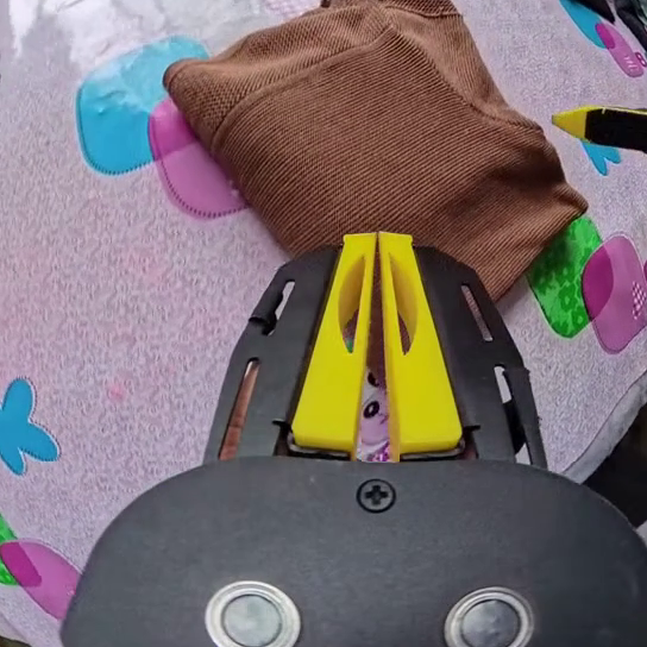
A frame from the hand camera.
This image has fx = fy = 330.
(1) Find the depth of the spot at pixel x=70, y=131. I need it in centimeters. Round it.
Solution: roughly 22 cm
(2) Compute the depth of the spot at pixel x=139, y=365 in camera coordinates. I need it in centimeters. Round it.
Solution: roughly 24 cm
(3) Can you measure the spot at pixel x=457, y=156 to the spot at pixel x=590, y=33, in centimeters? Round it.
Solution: roughly 48 cm
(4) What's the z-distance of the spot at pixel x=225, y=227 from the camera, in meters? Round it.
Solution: roughly 0.24 m
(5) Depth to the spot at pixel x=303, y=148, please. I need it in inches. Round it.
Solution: roughly 8 in
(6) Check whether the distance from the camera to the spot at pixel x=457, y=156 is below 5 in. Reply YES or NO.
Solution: NO
